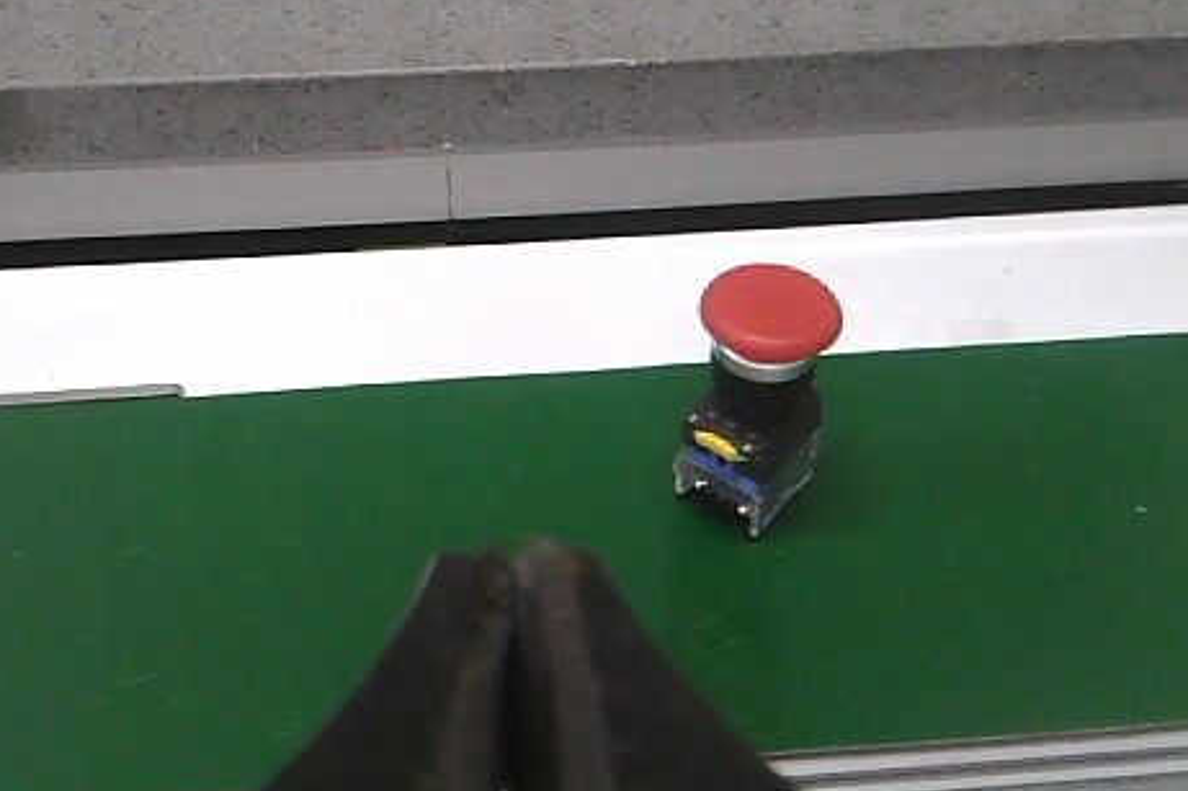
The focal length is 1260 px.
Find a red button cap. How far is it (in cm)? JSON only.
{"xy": [769, 313], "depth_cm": 34.9}
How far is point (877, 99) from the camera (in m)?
0.561
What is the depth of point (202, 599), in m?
0.364
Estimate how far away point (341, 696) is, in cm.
33.6
